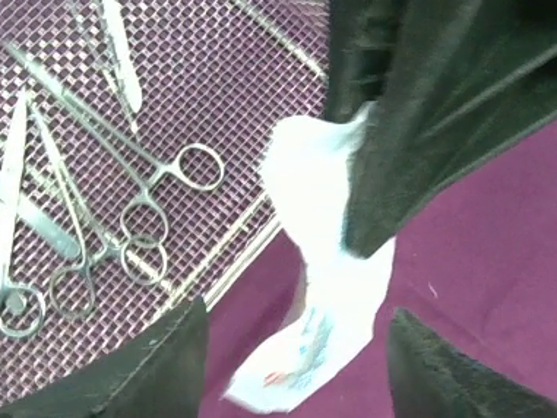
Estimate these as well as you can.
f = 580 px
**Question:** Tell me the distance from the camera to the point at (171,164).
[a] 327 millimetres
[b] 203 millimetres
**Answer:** [a] 327 millimetres

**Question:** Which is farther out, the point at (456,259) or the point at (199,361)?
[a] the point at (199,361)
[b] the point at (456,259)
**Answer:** [b] the point at (456,259)

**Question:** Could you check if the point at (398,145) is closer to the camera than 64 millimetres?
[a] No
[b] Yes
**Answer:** [a] No

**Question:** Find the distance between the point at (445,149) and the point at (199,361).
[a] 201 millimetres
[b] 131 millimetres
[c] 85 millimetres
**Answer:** [c] 85 millimetres

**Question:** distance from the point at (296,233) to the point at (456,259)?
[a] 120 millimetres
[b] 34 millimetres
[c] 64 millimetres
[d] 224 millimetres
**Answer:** [d] 224 millimetres

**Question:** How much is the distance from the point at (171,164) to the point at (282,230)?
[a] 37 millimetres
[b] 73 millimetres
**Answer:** [b] 73 millimetres

